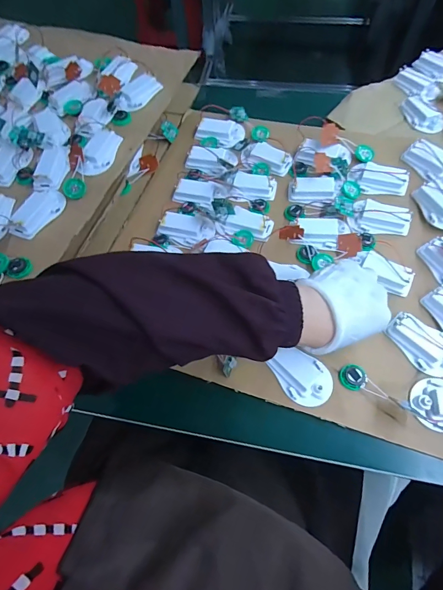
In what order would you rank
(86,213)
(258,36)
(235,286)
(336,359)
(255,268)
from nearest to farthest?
(235,286), (255,268), (336,359), (86,213), (258,36)

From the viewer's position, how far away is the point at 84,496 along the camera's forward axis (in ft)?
0.74

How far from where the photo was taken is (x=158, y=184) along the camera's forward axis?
53.3 centimetres

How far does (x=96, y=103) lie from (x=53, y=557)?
0.55 meters

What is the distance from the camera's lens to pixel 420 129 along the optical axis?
0.53m

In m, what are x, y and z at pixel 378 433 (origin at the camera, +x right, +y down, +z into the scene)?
(0.163, 0.144, 0.358)

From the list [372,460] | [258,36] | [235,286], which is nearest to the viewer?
[235,286]

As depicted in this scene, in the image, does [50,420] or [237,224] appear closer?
[50,420]

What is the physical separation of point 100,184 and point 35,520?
1.302ft

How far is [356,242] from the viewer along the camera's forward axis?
44.4 centimetres

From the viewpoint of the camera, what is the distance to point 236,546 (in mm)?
227

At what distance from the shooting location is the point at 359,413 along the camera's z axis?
0.37 m

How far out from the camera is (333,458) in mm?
354

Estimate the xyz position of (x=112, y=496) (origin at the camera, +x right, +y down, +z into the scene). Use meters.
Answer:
(-0.074, 0.137, 0.234)

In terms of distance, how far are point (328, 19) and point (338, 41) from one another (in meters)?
0.11

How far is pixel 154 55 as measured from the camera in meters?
0.55

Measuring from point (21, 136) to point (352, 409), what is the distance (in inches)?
21.25

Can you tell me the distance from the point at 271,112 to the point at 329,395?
1.667ft

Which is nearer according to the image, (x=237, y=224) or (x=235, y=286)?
(x=235, y=286)

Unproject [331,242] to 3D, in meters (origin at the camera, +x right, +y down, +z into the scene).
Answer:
(0.145, -0.069, 0.454)

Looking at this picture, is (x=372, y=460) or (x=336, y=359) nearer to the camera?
(x=372, y=460)

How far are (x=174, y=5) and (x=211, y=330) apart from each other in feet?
4.43

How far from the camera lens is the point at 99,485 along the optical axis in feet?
0.78
